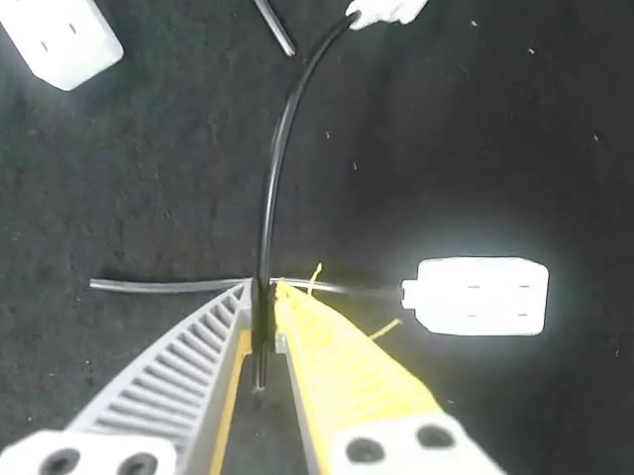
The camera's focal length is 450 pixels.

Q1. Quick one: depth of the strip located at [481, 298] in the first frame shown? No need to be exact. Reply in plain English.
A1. The distance from the camera to the strip located at [481, 298] in the first frame shown is 18 cm.

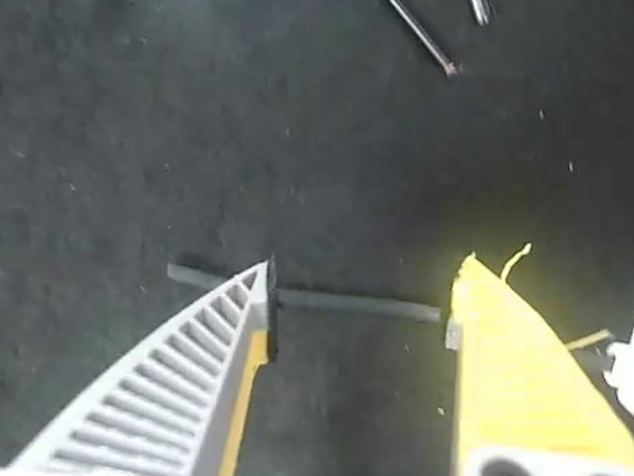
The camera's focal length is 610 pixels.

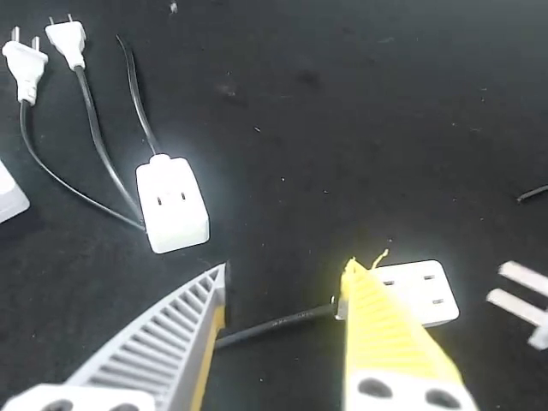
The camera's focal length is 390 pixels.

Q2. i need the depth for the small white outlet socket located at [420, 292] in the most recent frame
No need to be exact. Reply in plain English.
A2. The distance between the camera and the small white outlet socket located at [420, 292] in the most recent frame comes out to 19 cm.

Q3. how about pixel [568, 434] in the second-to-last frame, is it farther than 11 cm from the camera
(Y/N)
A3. N.

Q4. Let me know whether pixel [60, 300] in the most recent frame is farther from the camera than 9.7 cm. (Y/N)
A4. Y.

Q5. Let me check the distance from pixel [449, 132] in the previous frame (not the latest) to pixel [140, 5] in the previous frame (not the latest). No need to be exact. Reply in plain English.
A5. Straight-line distance, pixel [449, 132] in the previous frame (not the latest) to pixel [140, 5] in the previous frame (not the latest): 9 cm.

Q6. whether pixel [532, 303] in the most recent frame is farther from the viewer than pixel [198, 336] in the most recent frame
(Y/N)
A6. Y.

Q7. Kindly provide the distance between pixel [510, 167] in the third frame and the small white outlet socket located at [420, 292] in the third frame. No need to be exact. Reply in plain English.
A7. The distance separating pixel [510, 167] in the third frame and the small white outlet socket located at [420, 292] in the third frame is roughly 14 cm.

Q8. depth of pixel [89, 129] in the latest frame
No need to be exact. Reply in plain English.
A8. Seen from the camera, pixel [89, 129] in the latest frame lies at a depth of 23 cm.

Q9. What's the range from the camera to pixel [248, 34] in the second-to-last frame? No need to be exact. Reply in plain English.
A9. Pixel [248, 34] in the second-to-last frame has a depth from the camera of 17 cm.

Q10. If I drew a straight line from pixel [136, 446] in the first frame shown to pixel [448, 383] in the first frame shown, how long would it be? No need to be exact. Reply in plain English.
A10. The estimated distance from pixel [448, 383] in the first frame shown to pixel [136, 446] in the first frame shown is 16 cm.

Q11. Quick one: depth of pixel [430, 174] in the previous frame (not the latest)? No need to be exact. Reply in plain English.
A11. The camera is separated from pixel [430, 174] in the previous frame (not the latest) by 17 cm.

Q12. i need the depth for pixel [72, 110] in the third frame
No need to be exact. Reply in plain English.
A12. Pixel [72, 110] in the third frame sits 24 cm from the camera.

